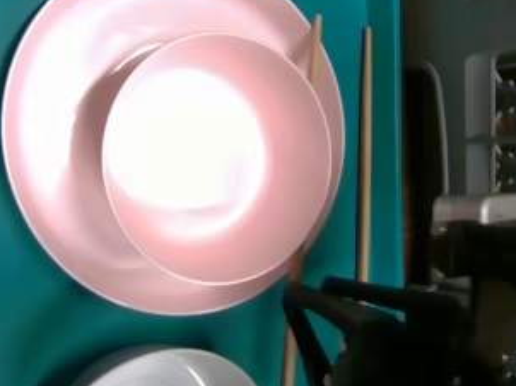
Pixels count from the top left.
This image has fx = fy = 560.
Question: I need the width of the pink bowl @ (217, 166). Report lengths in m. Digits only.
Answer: 0.116

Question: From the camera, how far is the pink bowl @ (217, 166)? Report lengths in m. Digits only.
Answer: 0.312

